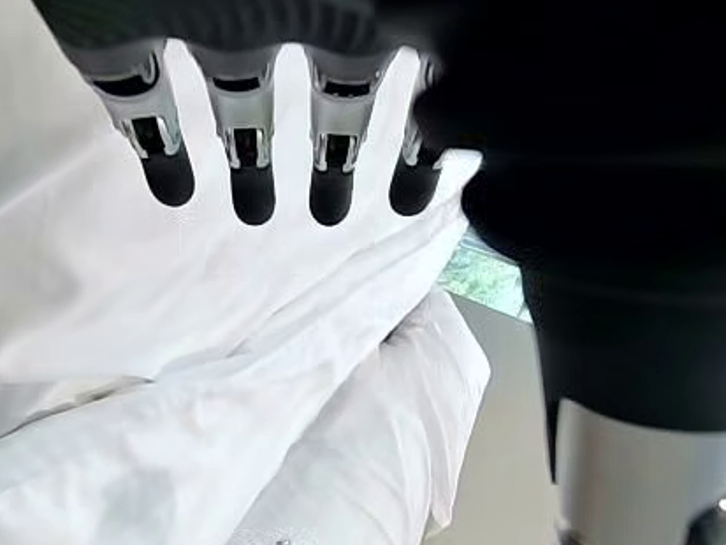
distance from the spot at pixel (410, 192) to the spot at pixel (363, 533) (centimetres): 57.9
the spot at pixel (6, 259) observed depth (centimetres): 23.5
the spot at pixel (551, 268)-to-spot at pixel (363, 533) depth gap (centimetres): 56.9
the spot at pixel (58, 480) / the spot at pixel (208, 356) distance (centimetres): 13.1
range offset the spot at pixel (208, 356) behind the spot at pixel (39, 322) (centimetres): 12.4
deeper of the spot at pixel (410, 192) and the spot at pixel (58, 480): spot at pixel (58, 480)
